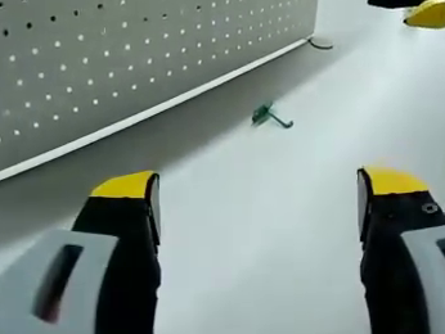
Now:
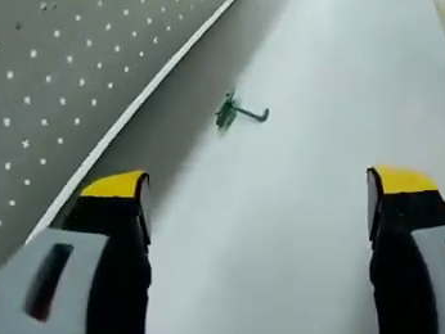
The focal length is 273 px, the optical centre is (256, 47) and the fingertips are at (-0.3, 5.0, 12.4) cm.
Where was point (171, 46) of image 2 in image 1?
[226, 66]
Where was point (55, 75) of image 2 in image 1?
[123, 50]
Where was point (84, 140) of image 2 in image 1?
[135, 102]
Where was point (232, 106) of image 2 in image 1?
[268, 111]
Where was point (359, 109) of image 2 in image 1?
[367, 139]
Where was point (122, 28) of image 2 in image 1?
[192, 37]
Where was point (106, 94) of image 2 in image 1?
[164, 78]
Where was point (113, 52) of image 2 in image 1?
[179, 51]
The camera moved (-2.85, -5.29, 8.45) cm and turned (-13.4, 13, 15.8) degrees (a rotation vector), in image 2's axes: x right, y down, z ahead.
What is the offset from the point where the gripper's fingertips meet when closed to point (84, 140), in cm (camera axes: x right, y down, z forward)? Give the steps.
Same point in image 1: (135, 102)
Lens distortion: too large to triangulate
Depth by eye: about 20.8 cm
Right of the camera: about -16.2 cm
Down from the camera: about 8.8 cm
From the fingertips = (right, down, depth) - fingertips = (-16.2, 8.8, 20.8) - (-0.3, 5.0, 12.4) = (-15.9, 3.8, 8.4) cm
Between the fingers? no
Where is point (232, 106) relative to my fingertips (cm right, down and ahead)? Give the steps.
Same point in image 1: (268, 111)
Lens distortion: small
With the camera's turn undone = (268, 111) rotated by (13.4, -13, -15.8) degrees = (215, 50)
Shift in y = 50 - 106 = -56 px
Pixels from centre = 50 - 47 = 3 px
Depth = (focal length * move down - pixels from centre * move ahead) / shift = (273 * (-5.29) - 3 * 8.45) / (-56) = (-1444.17 - 25.35) / (-56) = -1469.52 / (-56) = 26.2 cm
Right of the camera: about -2.4 cm
Down from the camera: about 5.8 cm
From the fingertips = (right, down, depth) - fingertips = (-2.4, 5.8, 26.2) - (-0.3, 5.0, 12.4) = (-2.1, 0.8, 13.8) cm
Between the fingers? no
